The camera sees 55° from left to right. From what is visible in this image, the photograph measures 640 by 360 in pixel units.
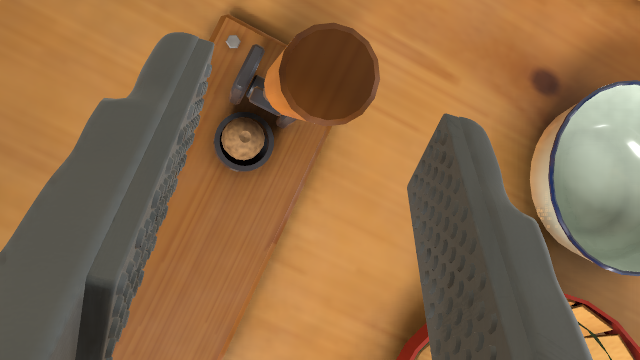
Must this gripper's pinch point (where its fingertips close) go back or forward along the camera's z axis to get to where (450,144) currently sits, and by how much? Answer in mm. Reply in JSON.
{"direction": "back", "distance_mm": 19}

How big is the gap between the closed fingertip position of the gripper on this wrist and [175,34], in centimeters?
3.8

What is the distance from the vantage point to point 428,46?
547 millimetres

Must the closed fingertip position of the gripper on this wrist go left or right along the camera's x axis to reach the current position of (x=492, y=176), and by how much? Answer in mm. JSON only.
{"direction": "right", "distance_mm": 33}

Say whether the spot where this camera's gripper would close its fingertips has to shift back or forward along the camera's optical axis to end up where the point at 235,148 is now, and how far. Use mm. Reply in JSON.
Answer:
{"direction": "forward", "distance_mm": 311}

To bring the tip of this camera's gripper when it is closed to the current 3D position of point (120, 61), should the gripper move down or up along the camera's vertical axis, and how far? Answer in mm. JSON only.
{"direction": "up", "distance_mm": 76}

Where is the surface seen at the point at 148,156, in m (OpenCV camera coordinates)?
(-0.025, -0.003, 0.091)

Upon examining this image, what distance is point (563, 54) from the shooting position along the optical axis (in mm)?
574

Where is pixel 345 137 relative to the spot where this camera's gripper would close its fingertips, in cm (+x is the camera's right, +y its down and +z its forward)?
(2.2, -1.8, 38.3)

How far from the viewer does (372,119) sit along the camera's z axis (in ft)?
1.750

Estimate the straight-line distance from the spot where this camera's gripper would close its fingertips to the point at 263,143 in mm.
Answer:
326

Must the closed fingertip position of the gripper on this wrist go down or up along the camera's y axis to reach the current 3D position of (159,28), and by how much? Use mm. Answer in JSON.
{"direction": "up", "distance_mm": 104}

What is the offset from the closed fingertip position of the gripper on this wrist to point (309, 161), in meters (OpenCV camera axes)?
(-0.008, 0.004, 0.355)

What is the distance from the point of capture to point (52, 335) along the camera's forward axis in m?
0.062

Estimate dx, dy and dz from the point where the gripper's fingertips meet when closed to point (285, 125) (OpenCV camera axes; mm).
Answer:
(-27, -23, 332)

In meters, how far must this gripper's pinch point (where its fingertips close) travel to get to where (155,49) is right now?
0.042

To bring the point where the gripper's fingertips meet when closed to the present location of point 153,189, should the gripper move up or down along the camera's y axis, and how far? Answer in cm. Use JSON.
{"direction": "down", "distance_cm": 2.0}

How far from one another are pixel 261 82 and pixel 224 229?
0.403 ft

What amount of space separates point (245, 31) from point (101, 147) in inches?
16.62

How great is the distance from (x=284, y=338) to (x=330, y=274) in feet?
0.214
